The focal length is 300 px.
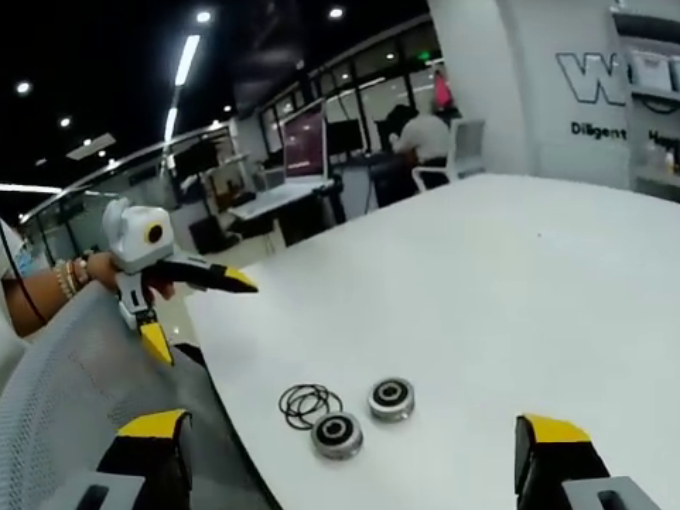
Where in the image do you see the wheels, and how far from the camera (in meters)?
[338, 437], 0.205 meters

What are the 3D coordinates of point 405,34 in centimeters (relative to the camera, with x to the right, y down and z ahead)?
(77.0, -279.5, 295.5)

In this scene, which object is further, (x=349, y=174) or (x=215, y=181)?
(x=215, y=181)

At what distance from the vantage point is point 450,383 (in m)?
0.250

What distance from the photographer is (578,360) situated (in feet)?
0.704

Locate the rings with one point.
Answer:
(306, 404)

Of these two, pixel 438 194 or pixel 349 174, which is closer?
pixel 438 194

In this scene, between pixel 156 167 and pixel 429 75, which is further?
pixel 156 167

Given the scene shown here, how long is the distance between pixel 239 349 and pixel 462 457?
30.6cm

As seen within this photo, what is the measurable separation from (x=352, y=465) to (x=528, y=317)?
0.259 m

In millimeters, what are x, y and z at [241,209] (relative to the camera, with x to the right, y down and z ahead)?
(-300, -138, 867)

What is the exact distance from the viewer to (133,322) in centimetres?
26.6

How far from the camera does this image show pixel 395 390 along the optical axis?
9.40 inches

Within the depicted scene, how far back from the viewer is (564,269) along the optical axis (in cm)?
36.7

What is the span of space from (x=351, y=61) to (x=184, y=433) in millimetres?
4671

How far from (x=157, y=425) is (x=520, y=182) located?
44.51 inches

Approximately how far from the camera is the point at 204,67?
121.47 inches

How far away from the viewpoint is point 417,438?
0.669ft

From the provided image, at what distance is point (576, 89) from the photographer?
1.502m
